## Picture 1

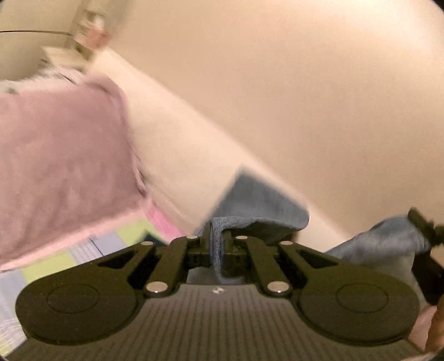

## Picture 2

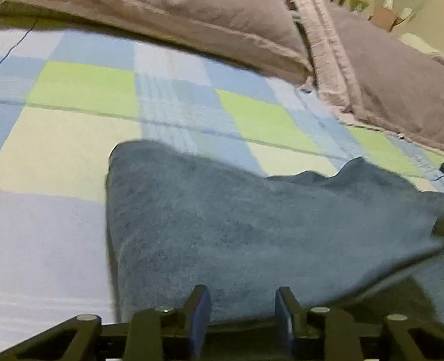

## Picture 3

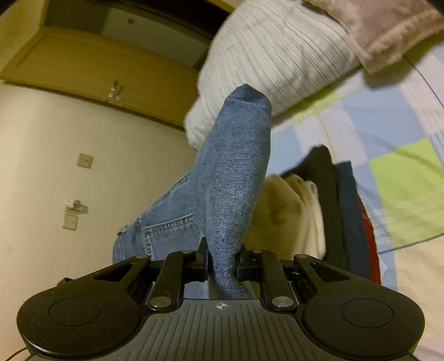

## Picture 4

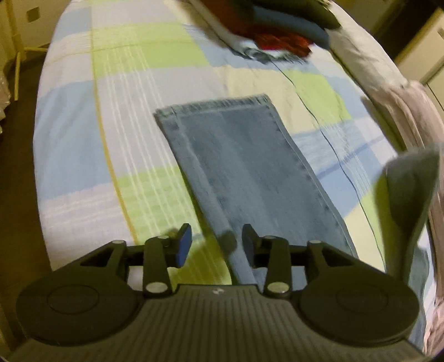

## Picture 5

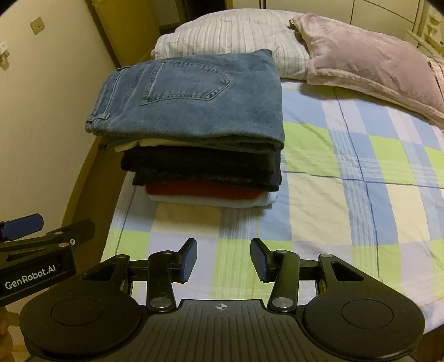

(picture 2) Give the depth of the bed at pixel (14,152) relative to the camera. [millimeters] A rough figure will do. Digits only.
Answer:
312
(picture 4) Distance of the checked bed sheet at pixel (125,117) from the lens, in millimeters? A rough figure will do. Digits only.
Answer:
188
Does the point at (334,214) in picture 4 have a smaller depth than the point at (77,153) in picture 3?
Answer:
Yep
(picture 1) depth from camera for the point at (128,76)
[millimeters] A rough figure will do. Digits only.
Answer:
718
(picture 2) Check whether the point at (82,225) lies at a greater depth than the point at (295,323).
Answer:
Yep
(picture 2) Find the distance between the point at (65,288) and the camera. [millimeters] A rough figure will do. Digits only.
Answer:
218
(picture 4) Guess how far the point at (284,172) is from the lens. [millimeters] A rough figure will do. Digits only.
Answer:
228
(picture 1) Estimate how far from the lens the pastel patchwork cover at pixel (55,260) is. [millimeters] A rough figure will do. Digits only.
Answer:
344
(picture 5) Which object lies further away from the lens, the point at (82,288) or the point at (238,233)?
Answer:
point at (238,233)
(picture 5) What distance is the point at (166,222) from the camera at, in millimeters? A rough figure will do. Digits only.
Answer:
425
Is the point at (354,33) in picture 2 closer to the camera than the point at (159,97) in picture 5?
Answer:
Nope
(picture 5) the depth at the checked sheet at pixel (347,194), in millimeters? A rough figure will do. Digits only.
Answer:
409
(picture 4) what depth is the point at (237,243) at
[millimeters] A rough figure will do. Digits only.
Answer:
173
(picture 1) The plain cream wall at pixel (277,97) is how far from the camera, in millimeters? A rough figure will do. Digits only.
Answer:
673
